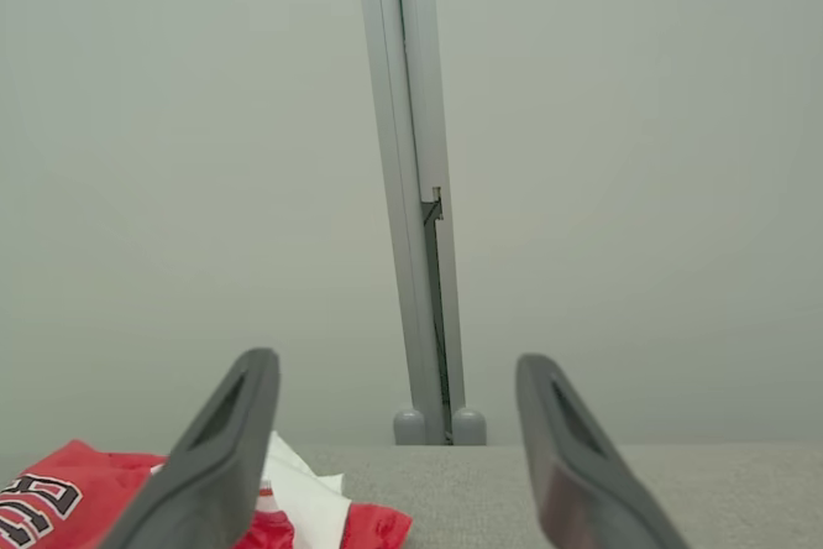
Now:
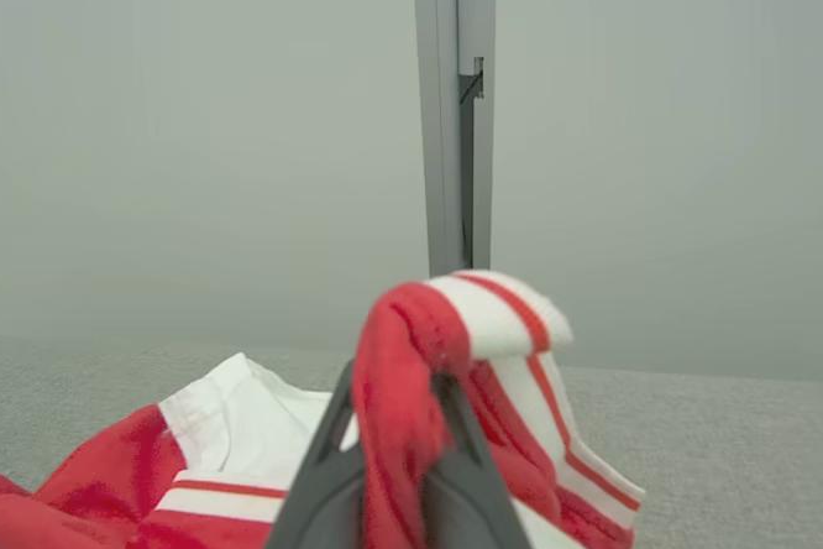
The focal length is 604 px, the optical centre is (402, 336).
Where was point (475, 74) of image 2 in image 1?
[434, 201]
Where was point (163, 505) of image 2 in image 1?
out of view
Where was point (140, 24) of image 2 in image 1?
[144, 174]
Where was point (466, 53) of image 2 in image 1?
[426, 184]
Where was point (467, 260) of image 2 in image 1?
[441, 358]
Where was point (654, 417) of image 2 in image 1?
hidden
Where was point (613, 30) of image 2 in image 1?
[546, 160]
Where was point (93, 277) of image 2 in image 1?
[94, 396]
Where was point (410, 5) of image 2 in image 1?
[376, 149]
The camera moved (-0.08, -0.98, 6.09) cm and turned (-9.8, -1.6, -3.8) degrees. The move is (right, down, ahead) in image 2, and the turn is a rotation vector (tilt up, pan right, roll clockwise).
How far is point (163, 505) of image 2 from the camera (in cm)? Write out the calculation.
In image 1: out of view, so can't triangulate
Estimated depth ≈ 21.3 cm
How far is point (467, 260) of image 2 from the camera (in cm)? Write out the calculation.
In image 1: (441, 358)
Lens distortion: small
Corrected for the turn = (441, 358) rotated by (9.8, 1.6, 3.8) degrees = (460, 257)
Shift in x = 460 - 467 = -7 px, too small to triangulate
Estimated depth ≈ 63.0 cm
